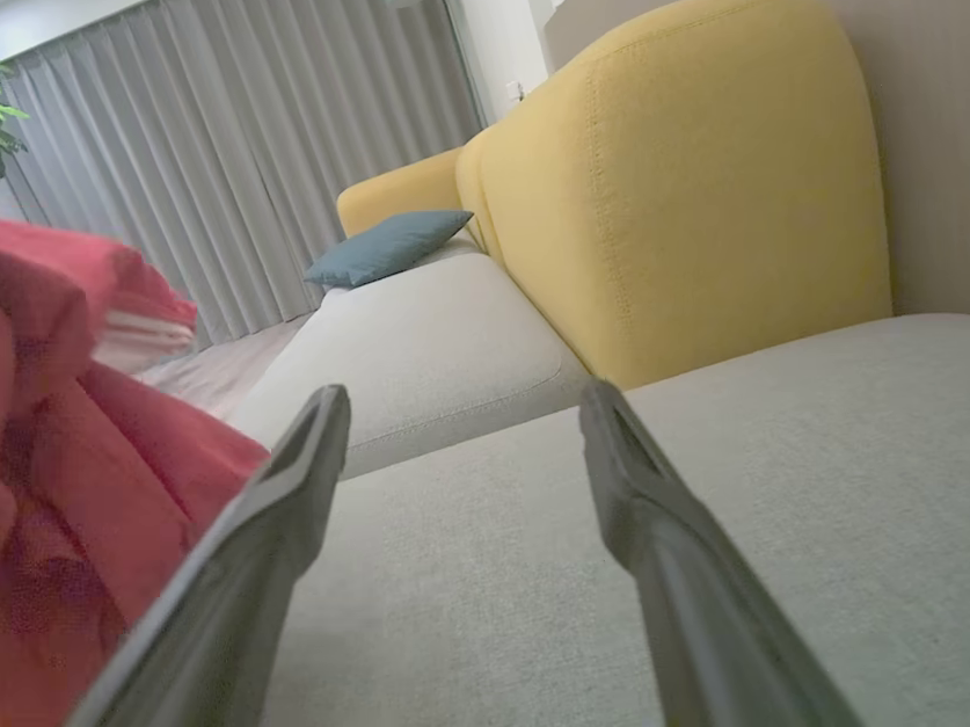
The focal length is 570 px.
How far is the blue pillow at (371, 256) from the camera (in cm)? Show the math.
Real span ≈ 49.5 cm
Edge pixels: (321, 283), (457, 211)
Span in pixels = √((457 − 321)² + (283 − 211)²) = 154 px
Distance = focal length × real span ÷ span in pixels = 570 × 49.5 ÷ 154 = 183.2 cm
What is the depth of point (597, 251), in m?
0.592
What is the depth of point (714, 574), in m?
0.073
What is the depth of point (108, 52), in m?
3.342
